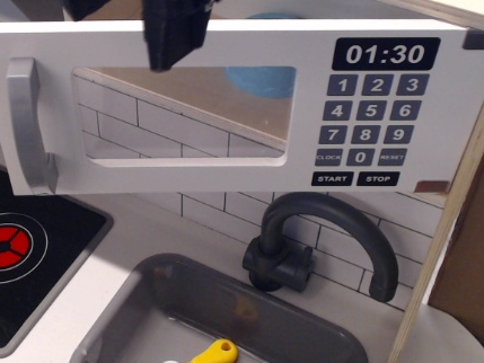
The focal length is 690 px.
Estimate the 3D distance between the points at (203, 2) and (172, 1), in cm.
1.2
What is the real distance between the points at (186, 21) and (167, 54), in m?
0.017
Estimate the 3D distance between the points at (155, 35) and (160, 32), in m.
0.005
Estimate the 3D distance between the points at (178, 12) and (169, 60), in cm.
2.5
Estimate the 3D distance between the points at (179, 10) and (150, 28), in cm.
1.6
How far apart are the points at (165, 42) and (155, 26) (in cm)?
0.8
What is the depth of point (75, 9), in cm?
31.6
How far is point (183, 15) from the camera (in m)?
0.265
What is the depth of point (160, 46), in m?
0.275
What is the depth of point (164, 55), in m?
0.279
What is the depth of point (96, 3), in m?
0.324
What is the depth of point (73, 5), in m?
0.313
